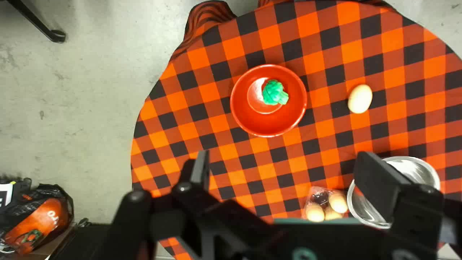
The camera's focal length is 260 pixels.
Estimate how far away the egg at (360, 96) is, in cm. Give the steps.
Physical size: about 6.4 cm
Edge pixels: (357, 113), (363, 84)
Size in the image = sqrt((363 - 357)^2 + (113 - 84)^2) = 30 px
Distance from the camera = focal length * physical size / size in the image = 260 * 6.4 / 30 = 55.5 cm
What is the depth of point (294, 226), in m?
0.097
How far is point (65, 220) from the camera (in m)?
1.827
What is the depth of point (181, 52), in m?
0.646
